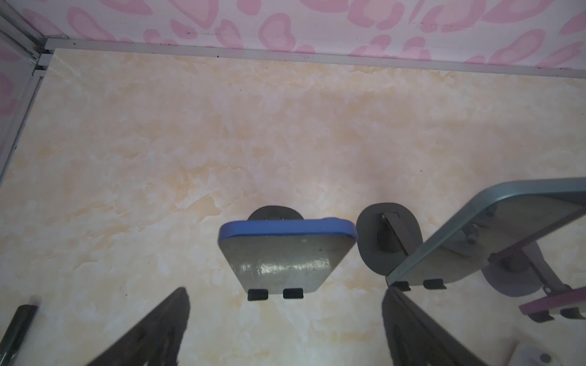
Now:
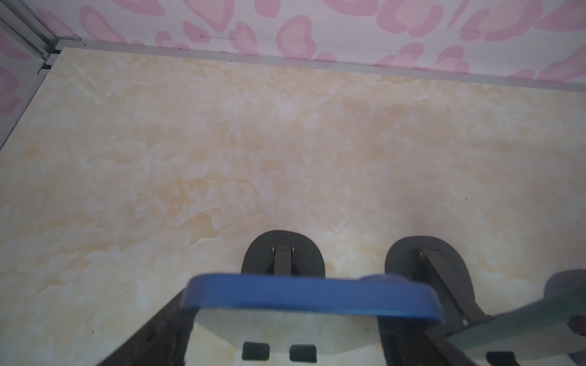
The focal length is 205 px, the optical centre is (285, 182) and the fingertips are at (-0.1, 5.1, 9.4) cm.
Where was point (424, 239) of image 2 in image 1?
[386, 205]
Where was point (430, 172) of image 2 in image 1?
[393, 150]
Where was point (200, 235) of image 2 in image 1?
[206, 213]
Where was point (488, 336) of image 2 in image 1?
[414, 261]
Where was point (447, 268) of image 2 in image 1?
[401, 225]
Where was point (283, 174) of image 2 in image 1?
[271, 158]
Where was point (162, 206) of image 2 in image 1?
[170, 192]
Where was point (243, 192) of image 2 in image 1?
[238, 176]
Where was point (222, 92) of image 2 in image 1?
[213, 87]
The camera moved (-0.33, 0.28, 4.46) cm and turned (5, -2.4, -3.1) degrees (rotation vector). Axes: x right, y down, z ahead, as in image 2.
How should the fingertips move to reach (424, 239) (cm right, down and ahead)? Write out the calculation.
In image 1: (386, 205)
Lens distortion: small
With the camera's turn undone = (386, 205) rotated by (-5, 2.4, 3.1) degrees = (397, 230)
Disparity in x = 397 − 424 = -27 px
Pixels from centre = 397 − 285 = 112 px
Depth = (focal length × move right − pixels from centre × move ahead) / disparity = (205 × (-0.33) − 112 × 4.46) / (-27) = (-67.65 − 499.52) / (-27) = -567.17 / (-27) = 21.0 cm
Right of the camera ≈ 14.2 cm
Down from the camera ≈ 5.5 cm
Offset = (right, down, depth) − fingertips = (14.2, 5.5, 21.0) − (-0.1, 5.1, 9.4) = (14.3, 0.4, 11.6) cm
Between the fingers? no
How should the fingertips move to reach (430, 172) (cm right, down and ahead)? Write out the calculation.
In image 1: (393, 150)
Lens distortion: small
With the camera's turn undone = (393, 150) rotated by (-5, 2.4, 3.1) degrees = (404, 174)
Disparity in x = 404 − 430 = -26 px
Pixels from centre = 404 − 285 = 119 px
Depth = (focal length × move right − pixels from centre × move ahead) / disparity = (205 × (-0.33) − 119 × 4.46) / (-26) = (-67.65 − 530.74) / (-26) = -598.39 / (-26) = 23.0 cm
Right of the camera ≈ 16.4 cm
Down from the camera ≈ -1.0 cm
Offset = (right, down, depth) − fingertips = (16.4, -1.0, 23.0) − (-0.1, 5.1, 9.4) = (16.5, -6.1, 13.6) cm
Between the fingers? no
